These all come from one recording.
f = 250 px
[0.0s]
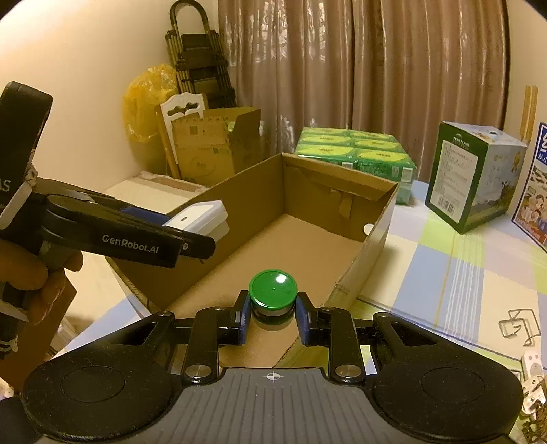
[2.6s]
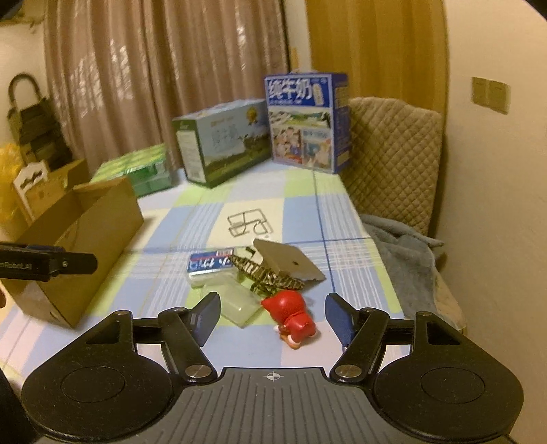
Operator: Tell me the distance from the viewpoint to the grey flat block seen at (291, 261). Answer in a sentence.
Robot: Relative to the camera, the grey flat block seen at (291, 261) sits at a depth of 373mm.
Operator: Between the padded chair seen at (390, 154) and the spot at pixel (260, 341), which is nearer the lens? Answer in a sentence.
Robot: Of the spot at pixel (260, 341) and the padded chair seen at (390, 154), the one in front from the camera's view is the spot at pixel (260, 341).
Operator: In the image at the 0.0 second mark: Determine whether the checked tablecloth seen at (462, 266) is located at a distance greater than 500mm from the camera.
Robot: no
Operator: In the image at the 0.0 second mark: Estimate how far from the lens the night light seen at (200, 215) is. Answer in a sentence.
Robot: Seen from the camera, the night light seen at (200, 215) lies at a depth of 213mm.
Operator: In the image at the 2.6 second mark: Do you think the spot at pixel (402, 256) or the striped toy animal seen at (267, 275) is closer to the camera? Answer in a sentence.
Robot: Out of the spot at pixel (402, 256) and the striped toy animal seen at (267, 275), closest to the camera is the striped toy animal seen at (267, 275).
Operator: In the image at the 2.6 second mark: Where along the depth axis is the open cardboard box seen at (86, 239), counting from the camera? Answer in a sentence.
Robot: The estimated depth of the open cardboard box seen at (86, 239) from the camera is 376mm.
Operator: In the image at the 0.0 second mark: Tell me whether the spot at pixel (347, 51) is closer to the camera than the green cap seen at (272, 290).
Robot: no
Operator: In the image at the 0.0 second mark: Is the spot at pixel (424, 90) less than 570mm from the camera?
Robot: no
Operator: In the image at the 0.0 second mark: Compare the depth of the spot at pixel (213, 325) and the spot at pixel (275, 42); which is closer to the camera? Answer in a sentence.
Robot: Of the spot at pixel (213, 325) and the spot at pixel (275, 42), the lower depth value goes to the spot at pixel (213, 325).
